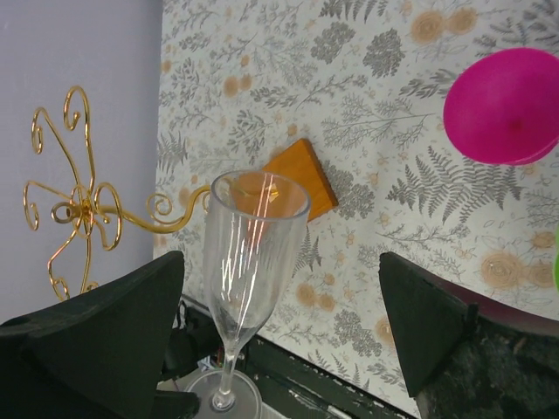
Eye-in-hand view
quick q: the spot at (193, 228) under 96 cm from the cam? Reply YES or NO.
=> YES.
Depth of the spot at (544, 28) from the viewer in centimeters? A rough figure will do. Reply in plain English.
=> It's 36 cm away.
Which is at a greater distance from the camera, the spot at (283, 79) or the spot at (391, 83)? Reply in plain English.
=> That's the spot at (283, 79).
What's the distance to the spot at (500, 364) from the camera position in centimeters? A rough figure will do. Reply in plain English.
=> It's 7 cm away.
